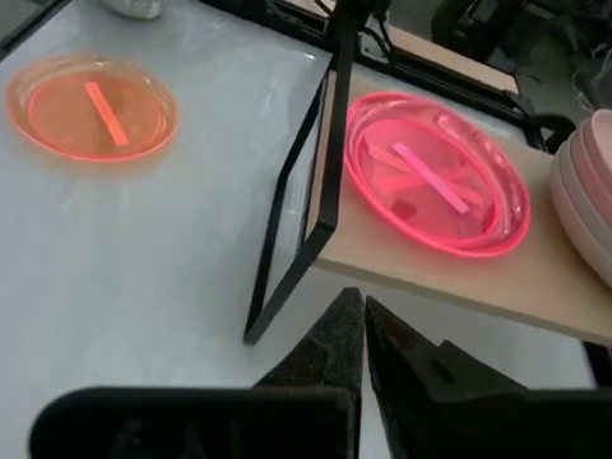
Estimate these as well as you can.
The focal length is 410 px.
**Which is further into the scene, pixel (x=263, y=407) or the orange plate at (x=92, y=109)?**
The orange plate at (x=92, y=109).

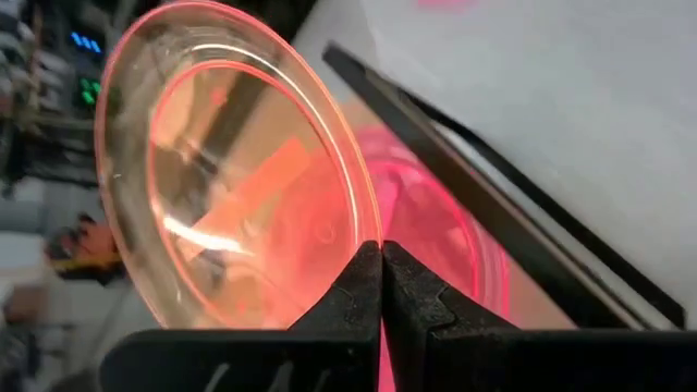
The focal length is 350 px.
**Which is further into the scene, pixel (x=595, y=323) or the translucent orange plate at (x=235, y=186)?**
The translucent orange plate at (x=235, y=186).

